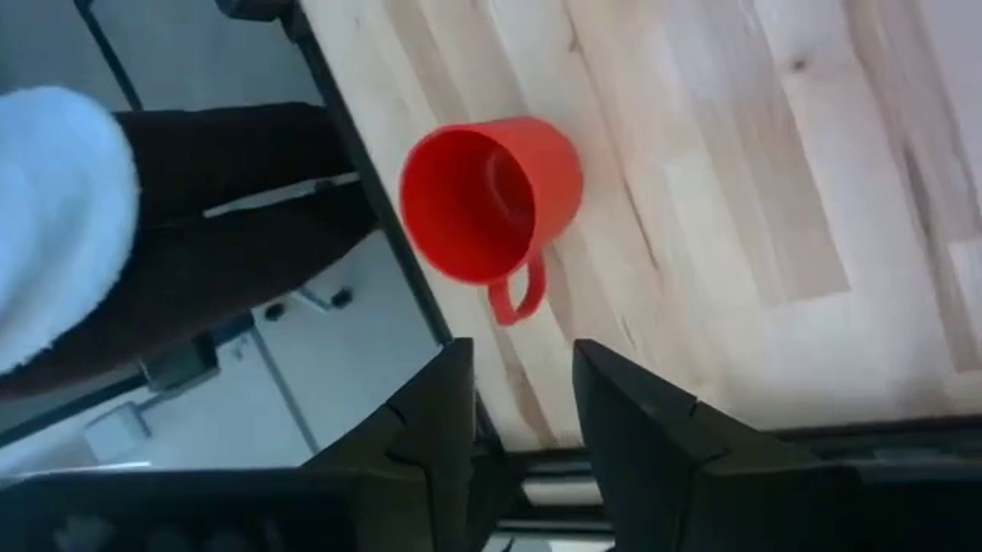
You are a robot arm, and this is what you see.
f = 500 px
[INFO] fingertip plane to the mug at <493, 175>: 25 centimeters
